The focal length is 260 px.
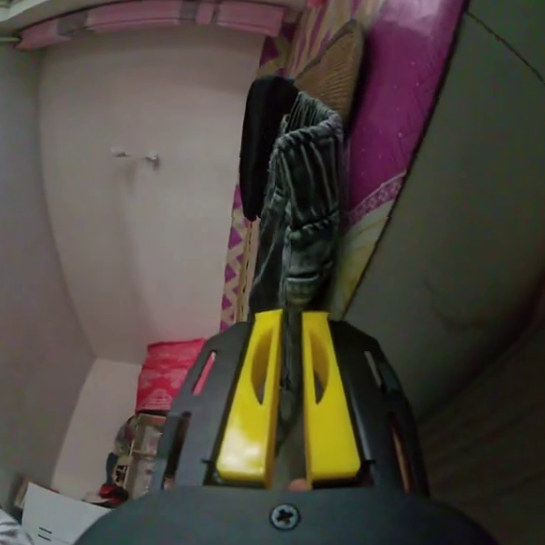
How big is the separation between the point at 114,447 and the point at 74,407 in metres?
0.922

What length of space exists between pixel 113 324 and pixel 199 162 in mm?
2386

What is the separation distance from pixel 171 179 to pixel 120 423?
9.701 ft

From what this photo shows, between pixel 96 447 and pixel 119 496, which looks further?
pixel 96 447

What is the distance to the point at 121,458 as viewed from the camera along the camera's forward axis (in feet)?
7.446

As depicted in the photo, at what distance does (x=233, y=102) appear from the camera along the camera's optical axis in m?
1.852

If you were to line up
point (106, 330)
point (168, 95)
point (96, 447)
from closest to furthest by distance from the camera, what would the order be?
point (168, 95) < point (96, 447) < point (106, 330)

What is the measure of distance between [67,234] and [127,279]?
843 mm

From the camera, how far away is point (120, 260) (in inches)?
102.15

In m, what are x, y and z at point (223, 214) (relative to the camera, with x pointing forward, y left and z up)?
(2.377, 0.448, 0.527)

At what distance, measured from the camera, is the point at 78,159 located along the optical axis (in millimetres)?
1948

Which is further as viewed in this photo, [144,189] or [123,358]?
[123,358]

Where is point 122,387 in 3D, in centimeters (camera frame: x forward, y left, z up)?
(317.9, 216.0, -153.1)

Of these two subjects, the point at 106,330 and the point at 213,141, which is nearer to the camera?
the point at 213,141

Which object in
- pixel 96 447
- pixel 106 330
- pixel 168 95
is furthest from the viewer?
pixel 106 330

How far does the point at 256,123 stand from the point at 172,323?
9.876ft

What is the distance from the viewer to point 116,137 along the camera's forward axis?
190.5 cm

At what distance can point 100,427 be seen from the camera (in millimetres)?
2612

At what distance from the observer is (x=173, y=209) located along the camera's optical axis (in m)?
2.322

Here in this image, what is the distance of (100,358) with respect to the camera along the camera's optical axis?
3475 millimetres

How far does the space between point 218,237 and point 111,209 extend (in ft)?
3.576

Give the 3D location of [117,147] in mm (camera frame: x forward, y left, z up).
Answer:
(1956, 1325, 1100)

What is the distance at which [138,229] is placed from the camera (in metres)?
2.411
